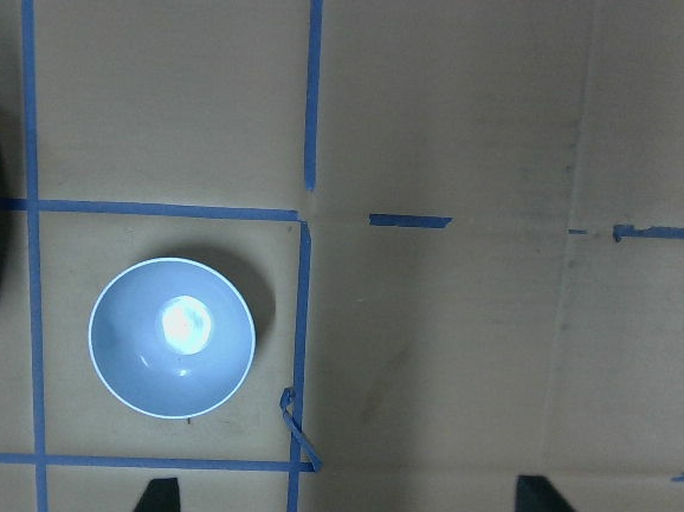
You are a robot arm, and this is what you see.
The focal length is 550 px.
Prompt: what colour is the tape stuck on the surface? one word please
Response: blue

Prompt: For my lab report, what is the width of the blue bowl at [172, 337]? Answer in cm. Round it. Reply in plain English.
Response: Something like 14 centimeters.

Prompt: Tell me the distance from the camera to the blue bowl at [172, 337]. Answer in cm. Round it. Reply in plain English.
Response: 50 centimeters or so.

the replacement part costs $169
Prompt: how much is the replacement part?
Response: it's $169

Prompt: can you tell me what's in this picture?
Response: a shiny pale blue bowl sits on a brownish-grey surface marked out with strips of blue tape, some of them torn or peeling.

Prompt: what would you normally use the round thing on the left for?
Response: it's normally used for holding or serving food.

